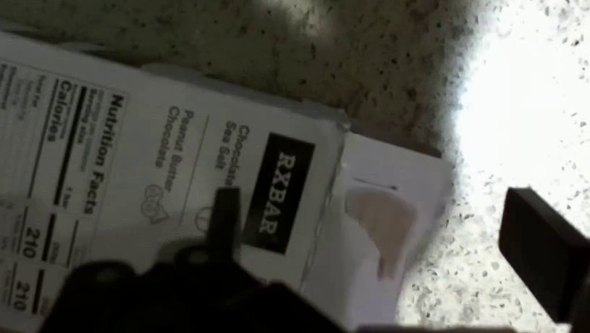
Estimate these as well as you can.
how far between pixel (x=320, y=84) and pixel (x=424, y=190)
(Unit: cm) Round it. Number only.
7
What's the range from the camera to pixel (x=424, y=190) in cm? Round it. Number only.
23
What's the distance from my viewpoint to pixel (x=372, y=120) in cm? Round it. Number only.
26
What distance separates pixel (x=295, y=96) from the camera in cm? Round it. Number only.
26
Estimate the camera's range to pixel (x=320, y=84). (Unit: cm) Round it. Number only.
26
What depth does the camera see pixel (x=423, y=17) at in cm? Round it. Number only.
26
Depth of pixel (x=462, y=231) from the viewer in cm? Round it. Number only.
27
